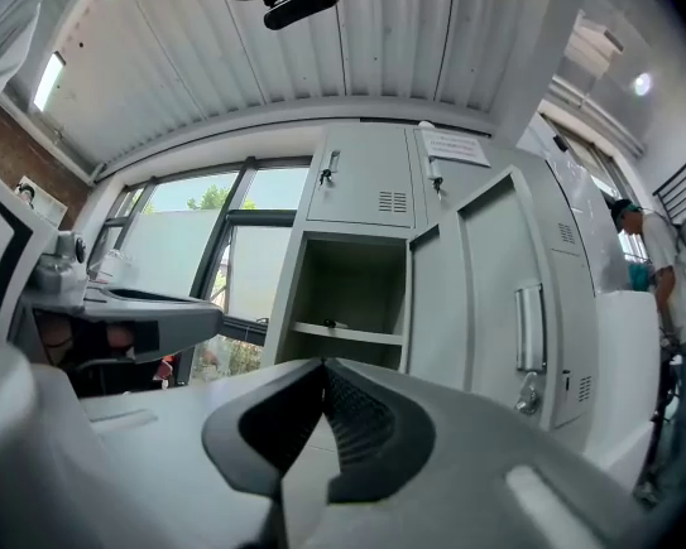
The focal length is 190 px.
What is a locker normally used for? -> A locker is normally used for storing belongings securely.
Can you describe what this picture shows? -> A robot gripper with dark fingertips points toward grey metal lockers, one of them open, in a bright room with windows and a person off to the right.
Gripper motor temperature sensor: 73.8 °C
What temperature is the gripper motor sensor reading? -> The gripper motor temperature sensor reads 73.8 °C.
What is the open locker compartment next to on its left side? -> The open locker compartment is next to a window with a dark frame.
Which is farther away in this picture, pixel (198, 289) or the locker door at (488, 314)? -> Pixel (198, 289).
